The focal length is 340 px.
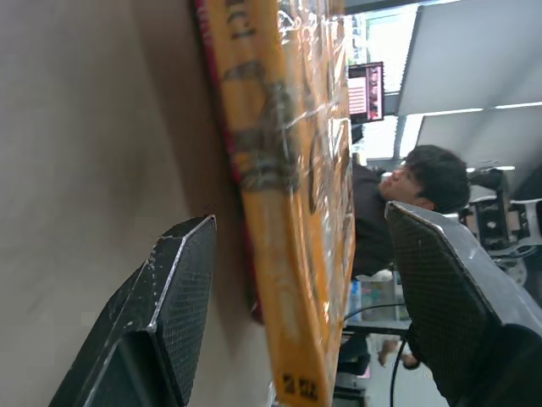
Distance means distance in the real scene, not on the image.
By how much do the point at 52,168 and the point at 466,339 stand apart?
0.335 feet

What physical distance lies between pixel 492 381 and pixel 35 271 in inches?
3.97

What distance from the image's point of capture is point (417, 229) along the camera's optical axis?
84mm

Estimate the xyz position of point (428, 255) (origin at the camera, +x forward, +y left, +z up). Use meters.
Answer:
(0.078, -0.037, -0.012)

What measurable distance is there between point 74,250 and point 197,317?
0.039 m

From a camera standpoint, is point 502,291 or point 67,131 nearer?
point 502,291

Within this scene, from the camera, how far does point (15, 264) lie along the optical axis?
76 millimetres

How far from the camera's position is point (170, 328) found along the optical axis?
6.5cm

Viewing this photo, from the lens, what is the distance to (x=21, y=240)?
0.253 feet

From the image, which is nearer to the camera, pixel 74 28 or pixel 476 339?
pixel 476 339

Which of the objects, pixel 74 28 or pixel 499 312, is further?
pixel 74 28

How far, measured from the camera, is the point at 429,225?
7.9 centimetres

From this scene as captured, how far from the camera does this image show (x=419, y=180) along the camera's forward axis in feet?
3.400

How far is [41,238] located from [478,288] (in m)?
0.098

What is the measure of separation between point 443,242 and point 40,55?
10.6 centimetres

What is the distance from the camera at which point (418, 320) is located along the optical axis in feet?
0.260

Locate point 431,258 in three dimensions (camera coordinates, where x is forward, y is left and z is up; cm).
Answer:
(7.6, -3.7, -1.2)

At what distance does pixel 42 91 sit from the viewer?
8.3cm

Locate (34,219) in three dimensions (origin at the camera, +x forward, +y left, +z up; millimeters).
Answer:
(80, 57, -3)

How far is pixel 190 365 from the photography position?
0.076 m
